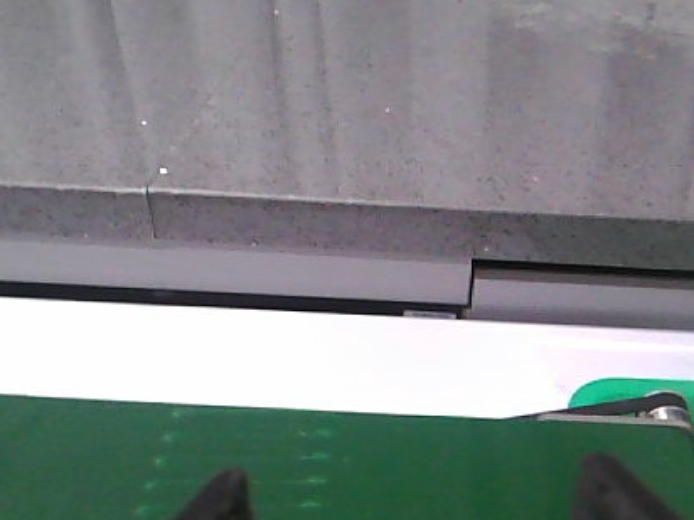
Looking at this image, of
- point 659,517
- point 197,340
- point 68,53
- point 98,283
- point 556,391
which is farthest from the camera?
point 68,53

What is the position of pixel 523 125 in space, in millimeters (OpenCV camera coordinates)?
(142, -109, 667)

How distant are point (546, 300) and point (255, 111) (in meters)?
0.28

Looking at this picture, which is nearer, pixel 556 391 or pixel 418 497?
pixel 418 497

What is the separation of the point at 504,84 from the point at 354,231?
26.1cm

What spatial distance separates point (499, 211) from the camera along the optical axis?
1.791 ft

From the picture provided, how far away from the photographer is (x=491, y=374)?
0.55m

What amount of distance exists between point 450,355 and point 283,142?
0.20 metres

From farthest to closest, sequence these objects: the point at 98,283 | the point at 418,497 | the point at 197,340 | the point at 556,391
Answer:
the point at 98,283 → the point at 197,340 → the point at 556,391 → the point at 418,497

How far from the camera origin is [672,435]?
0.40 meters

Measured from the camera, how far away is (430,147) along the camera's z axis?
628mm

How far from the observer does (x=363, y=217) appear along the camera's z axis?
0.56m

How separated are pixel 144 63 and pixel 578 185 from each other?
0.41 meters

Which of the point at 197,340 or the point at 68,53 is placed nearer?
the point at 197,340

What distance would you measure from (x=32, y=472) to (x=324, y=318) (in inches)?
9.98

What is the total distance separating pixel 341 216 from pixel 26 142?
0.790 ft

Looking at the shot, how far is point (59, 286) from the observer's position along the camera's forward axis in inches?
24.73

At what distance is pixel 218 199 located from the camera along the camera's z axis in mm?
562

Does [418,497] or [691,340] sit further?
[691,340]

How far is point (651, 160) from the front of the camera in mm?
611

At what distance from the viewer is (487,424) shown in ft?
1.34

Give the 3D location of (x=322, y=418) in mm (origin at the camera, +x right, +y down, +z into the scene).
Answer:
(-12, 79, 414)

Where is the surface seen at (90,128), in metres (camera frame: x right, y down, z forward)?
(-0.191, -0.098, 0.645)
